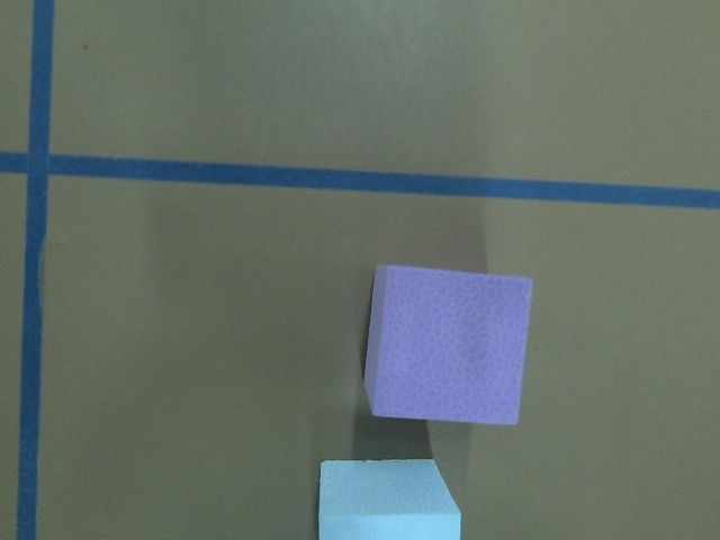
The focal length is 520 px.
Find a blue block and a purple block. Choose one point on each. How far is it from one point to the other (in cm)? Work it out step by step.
Blue block: pixel (394, 500), depth ≈ 22.4 cm
Purple block: pixel (448, 331), depth ≈ 21.1 cm
Gap in the image plane ≈ 7.7 cm
Depth gap = 22.4 − 21.1 = 1.3 cm
Straight-line distance = √(gap in the image plane² + depth gap²) = √(7.7² + 1.3²) = 7.8 cm
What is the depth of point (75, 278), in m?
0.26
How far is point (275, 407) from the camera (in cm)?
26.7
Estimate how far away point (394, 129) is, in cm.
26.7
